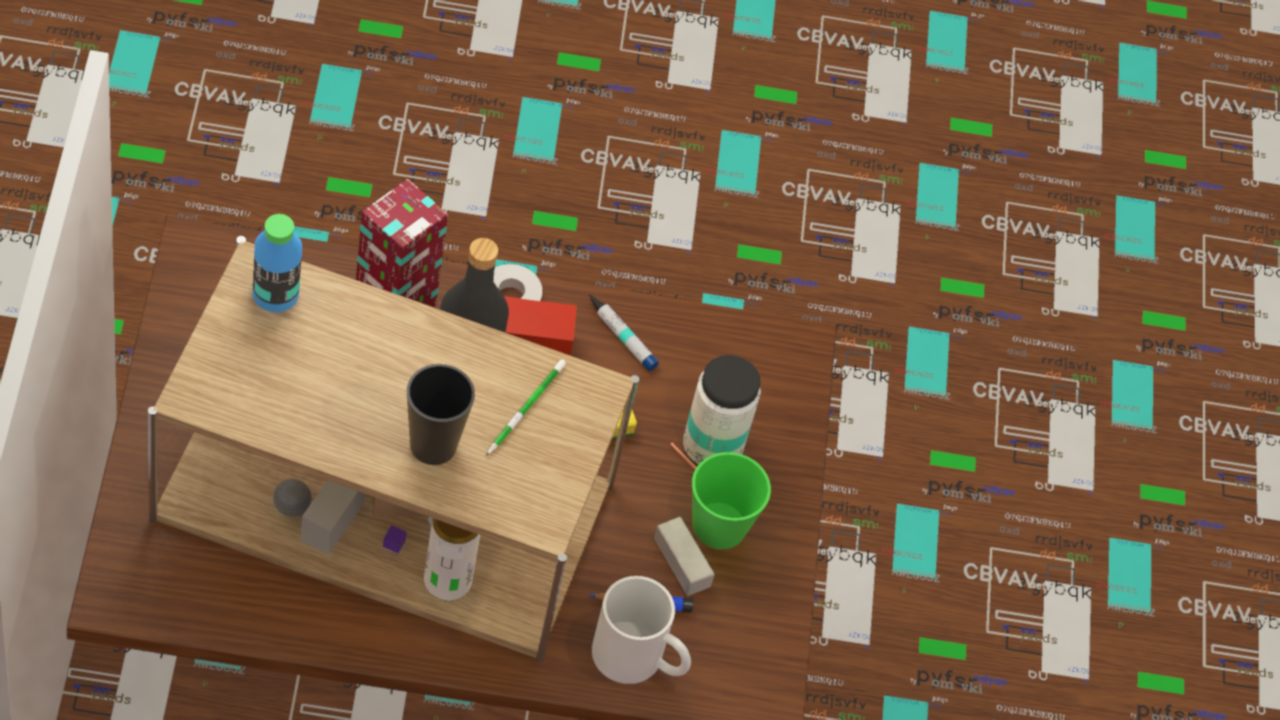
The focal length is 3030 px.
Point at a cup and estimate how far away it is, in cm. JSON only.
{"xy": [727, 498], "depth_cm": 345.1}
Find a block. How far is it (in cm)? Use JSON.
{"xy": [684, 556], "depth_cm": 338.1}
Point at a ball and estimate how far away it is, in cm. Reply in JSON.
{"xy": [292, 497], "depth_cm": 333.1}
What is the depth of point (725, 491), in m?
3.443
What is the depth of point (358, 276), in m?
3.468
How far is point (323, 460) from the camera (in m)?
3.161
